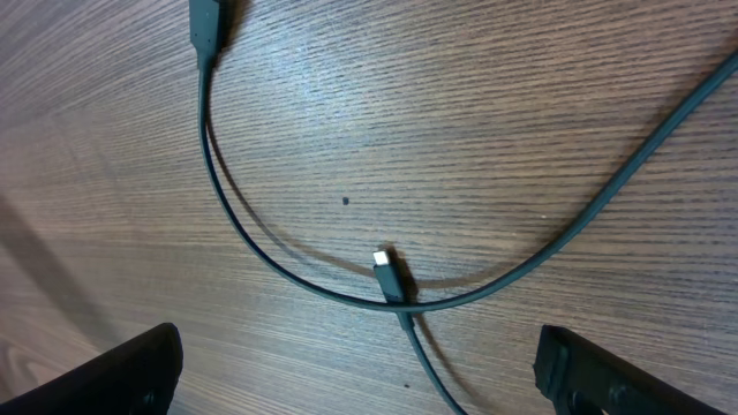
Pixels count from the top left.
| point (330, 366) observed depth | 22.6 cm. |
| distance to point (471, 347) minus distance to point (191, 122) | -3.2 cm. |
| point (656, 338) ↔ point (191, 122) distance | 23.3 cm. |
